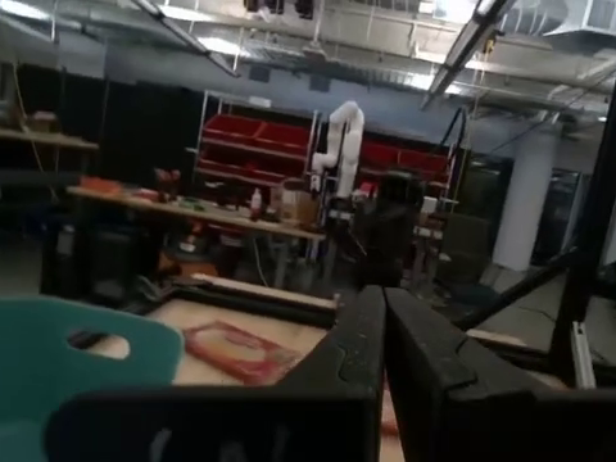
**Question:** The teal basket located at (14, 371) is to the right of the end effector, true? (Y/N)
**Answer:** N

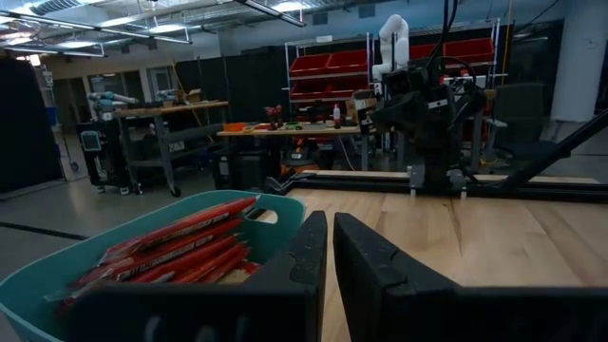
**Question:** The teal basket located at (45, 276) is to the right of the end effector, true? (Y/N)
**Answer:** N

